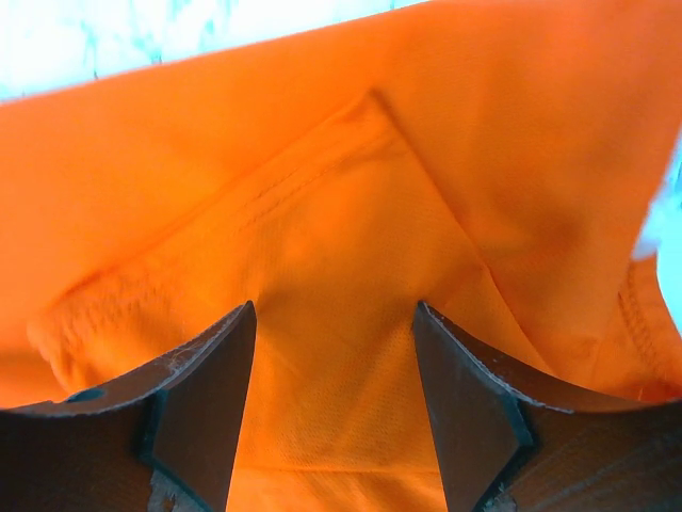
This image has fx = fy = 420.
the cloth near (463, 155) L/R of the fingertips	right
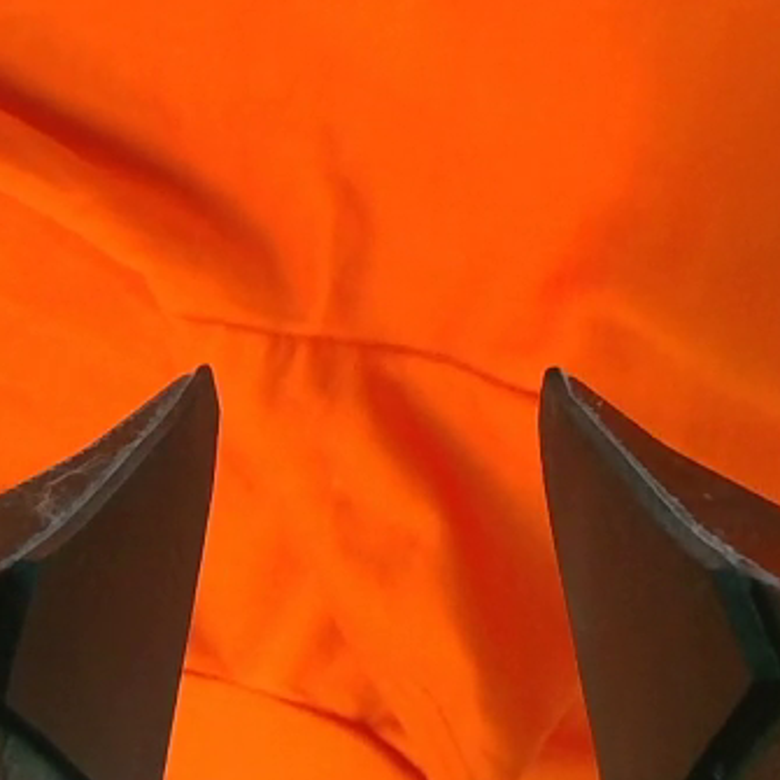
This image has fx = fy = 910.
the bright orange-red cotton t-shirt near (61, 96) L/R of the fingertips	left
